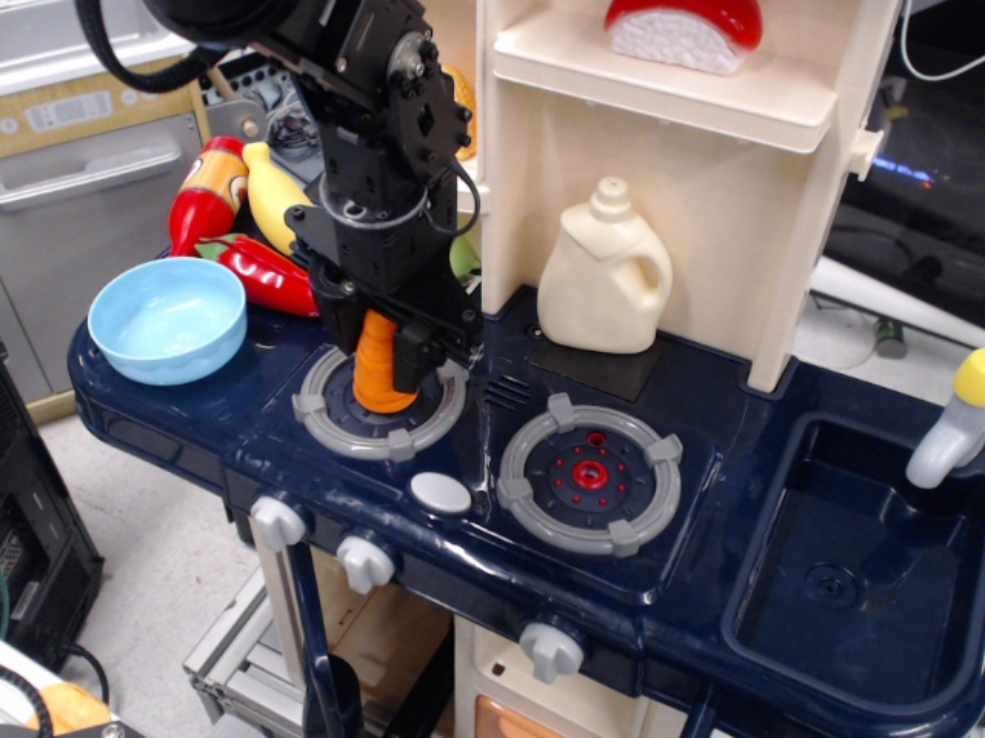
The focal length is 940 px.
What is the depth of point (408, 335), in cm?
38.5
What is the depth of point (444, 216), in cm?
37.8
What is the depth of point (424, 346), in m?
0.39
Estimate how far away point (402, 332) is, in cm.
38.9
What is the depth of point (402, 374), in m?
0.41
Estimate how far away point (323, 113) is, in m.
0.32
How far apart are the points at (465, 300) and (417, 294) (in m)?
0.02
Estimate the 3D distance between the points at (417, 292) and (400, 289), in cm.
0.7
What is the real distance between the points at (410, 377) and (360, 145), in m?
0.12
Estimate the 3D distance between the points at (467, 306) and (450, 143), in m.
0.07
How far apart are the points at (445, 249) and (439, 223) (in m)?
0.02
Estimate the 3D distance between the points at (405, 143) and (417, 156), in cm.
1.3
